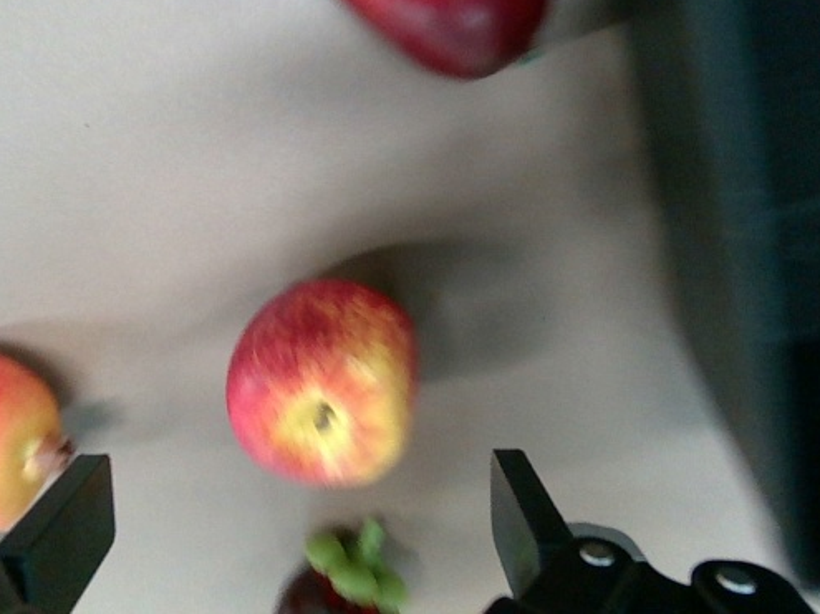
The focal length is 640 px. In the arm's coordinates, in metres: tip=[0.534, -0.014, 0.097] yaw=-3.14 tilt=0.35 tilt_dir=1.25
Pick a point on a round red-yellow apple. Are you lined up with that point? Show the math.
Round red-yellow apple: pixel (320, 381)
Going straight down, the gripper lands at: (333, 345)
Error right in the picture ≈ -0.003 m
Error up in the picture ≈ -0.010 m
Picture right, in the arm's axes = (cos(yaw), sin(yaw)) = (cos(-3.14), sin(-3.14)) = (-1.000, -0.002)
Picture up, in the arm's axes = (-sin(yaw), cos(yaw)) = (0.002, -1.000)
Move = error right × picture right + error up × picture up = -0.003 × (-1.000, -0.002) + (-0.010) × (0.002, -1.000) = (0.003, 0.010) m
New position = tip + move = (0.534, -0.014) + (0.003, 0.010) = (0.537, -0.004) m
Length of the move = √(0.003² + 0.010²) = 0.010 m
Lined up (within 0.02 m)? 0.010 < 0.02, so yes
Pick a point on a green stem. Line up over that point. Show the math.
Green stem: pixel (345, 578)
Going straight down, the gripper lands at: (333, 345)
Error right in the picture ≈ 0.000 m
Error up in the picture ≈ -0.145 m
Picture right, in the arm's axes = (cos(yaw), sin(yaw)) = (cos(-3.14), sin(-3.14)) = (-1.000, -0.002)
Picture up, in the arm's axes = (-sin(yaw), cos(yaw)) = (0.002, -1.000)
Move = error right × picture right + error up × picture up = 0.000 × (-1.000, -0.002) + (-0.145) × (0.002, -1.000) = (0.000, 0.145) m
New position = tip + move = (0.534, -0.014) + (0.000, 0.145) = (0.534, 0.131) m
Length of the move = √(0.000² + 0.145²) = 0.145 m
Already lined up (within 0.02 m)? 0.145 ≥ 0.02, so no
